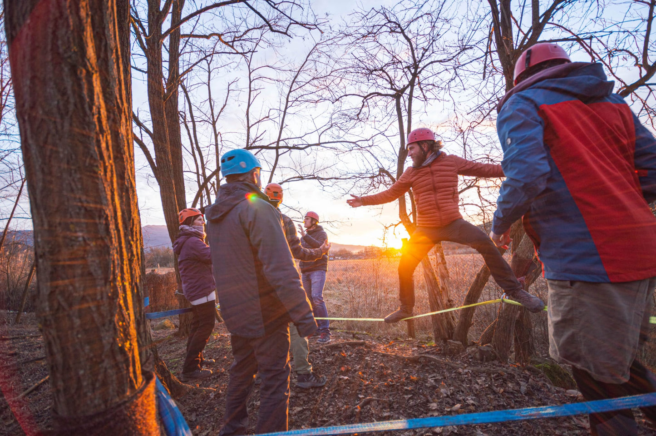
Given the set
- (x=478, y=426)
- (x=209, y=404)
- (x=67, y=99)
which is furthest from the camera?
(x=209, y=404)

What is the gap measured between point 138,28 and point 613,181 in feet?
22.8

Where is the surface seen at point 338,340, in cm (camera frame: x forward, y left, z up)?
(544, -20, -223)

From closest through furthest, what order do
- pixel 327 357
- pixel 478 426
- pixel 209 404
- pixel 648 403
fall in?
pixel 648 403
pixel 478 426
pixel 209 404
pixel 327 357

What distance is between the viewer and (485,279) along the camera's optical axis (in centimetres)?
442

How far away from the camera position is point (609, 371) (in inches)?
59.6

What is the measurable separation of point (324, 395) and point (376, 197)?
247 cm

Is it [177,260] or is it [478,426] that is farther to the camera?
[177,260]

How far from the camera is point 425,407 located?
3143 mm

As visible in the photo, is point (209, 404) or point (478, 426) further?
point (209, 404)

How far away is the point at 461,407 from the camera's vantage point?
10.2 feet

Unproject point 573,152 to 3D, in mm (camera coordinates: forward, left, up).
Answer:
(1640, -1353, 359)

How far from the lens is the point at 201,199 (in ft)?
27.6

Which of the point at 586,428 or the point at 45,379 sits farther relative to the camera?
the point at 45,379

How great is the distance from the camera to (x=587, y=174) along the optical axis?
5.27ft

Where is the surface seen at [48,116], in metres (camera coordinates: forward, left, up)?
(1.07, 1.00, 0.36)

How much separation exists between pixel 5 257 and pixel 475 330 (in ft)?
50.7

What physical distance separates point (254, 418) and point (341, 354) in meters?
1.70

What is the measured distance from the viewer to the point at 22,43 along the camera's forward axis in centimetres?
108

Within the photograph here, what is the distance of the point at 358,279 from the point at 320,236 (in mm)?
6857

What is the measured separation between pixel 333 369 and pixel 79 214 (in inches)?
149

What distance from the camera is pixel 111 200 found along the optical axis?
1.21m

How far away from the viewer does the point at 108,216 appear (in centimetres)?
118
